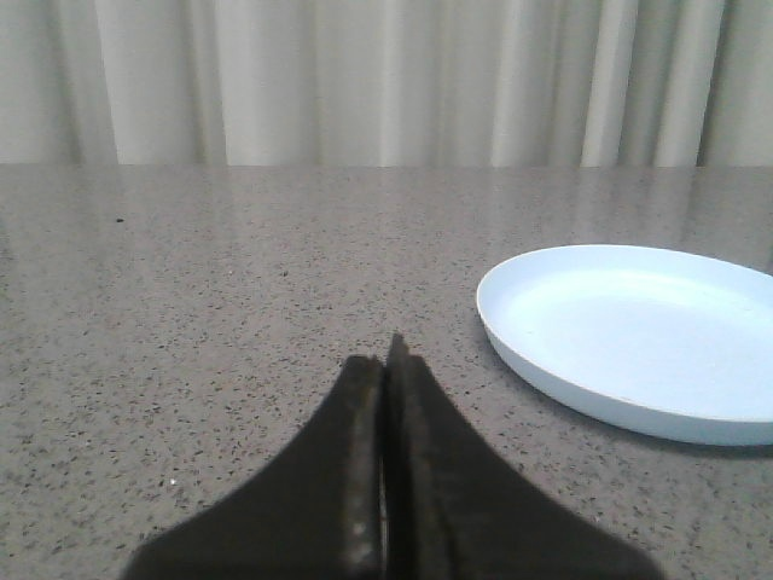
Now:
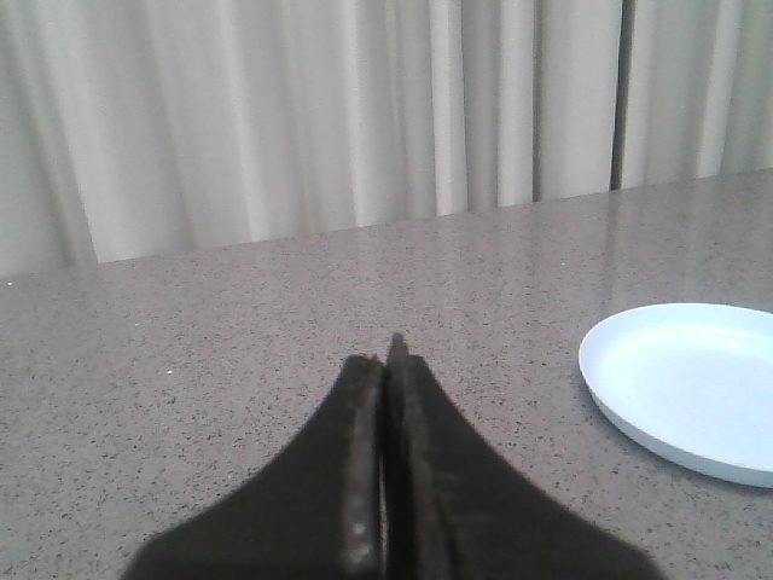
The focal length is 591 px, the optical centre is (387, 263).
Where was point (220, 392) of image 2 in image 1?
[333, 274]
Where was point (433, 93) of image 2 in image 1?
[601, 25]
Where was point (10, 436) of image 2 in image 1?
[121, 277]
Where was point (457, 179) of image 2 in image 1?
[612, 127]
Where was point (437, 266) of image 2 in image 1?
[581, 206]
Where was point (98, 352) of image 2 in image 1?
[216, 227]
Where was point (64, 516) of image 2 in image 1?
[161, 347]
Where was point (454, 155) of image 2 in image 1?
[614, 99]
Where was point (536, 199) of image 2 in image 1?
[700, 167]
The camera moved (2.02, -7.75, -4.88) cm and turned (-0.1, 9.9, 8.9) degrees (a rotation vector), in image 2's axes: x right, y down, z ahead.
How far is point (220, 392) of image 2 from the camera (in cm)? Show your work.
In image 1: (333, 274)
Lens distortion: small
Without the rotation = (333, 274) rotated by (0.1, -9.9, -8.9) degrees = (230, 290)
Parallax in y = 290 - 392 = -102 px
Pixels from centre = 290 - 263 = 27 px
Depth = (focal length · move down - pixels from centre · move ahead) / parallax = (591 · (-7.75) - 27 · (-4.88)) / (-102) = (-4580.25 - (-131.76)) / (-102) = -4448.49 / (-102) = 43.6 cm
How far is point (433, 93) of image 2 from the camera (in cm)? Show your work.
In image 1: (601, 25)
Lens distortion: small
Without the rotation = (601, 25) rotated by (0.1, -9.9, -8.9) degrees = (455, 12)
Parallax in y = 12 - 93 = -81 px
Pixels from centre = 12 - 263 = -251 px
Depth = (focal length · move down - pixels from centre · move ahead) / parallax = (591 · (-7.75) - (-251) · (-4.88)) / (-81) = (-4580.25 - 1224.88) / (-81) = -5805.13 / (-81) = 71.7 cm
